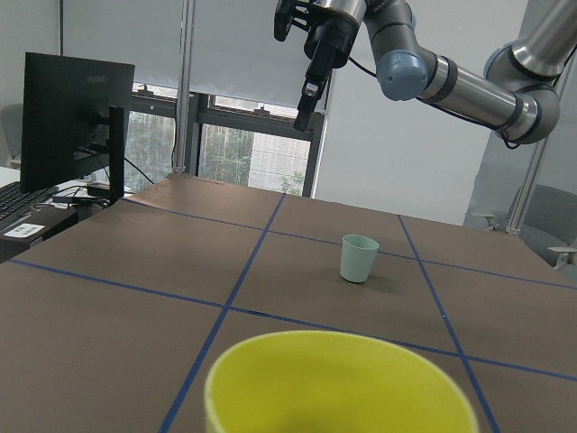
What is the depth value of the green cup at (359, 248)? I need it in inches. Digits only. 33.6
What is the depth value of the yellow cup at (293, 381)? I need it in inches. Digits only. 5.6
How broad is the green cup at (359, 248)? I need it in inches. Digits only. 2.7
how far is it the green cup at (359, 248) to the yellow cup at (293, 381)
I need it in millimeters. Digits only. 726
